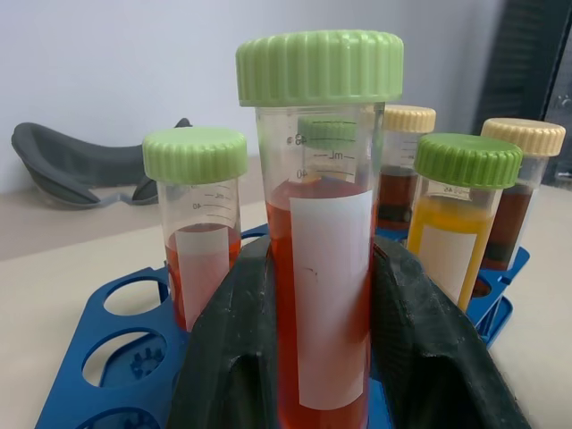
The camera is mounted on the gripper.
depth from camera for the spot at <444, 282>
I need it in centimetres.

I'd say 13.9 cm.

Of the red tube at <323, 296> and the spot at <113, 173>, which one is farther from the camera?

It would be the spot at <113, 173>.

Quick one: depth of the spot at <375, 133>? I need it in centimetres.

The depth is 7.4 cm.

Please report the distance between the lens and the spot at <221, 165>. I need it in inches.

Somewhere near 5.0 in.

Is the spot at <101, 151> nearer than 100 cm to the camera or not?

Yep

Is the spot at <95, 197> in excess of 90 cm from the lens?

Nope

